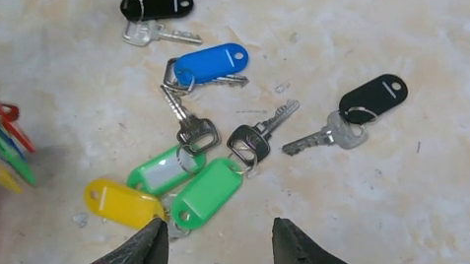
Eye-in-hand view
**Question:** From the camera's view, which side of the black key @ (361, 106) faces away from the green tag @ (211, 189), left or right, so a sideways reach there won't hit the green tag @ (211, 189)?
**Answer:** right

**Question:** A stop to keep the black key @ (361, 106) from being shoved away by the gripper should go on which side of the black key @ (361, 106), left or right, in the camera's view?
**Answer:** right

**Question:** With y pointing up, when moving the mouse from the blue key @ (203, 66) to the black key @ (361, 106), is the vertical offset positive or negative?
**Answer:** negative

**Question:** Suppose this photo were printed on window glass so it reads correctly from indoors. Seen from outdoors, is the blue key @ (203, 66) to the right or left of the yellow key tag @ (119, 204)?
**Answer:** left

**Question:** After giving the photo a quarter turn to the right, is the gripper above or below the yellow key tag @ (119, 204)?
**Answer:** below

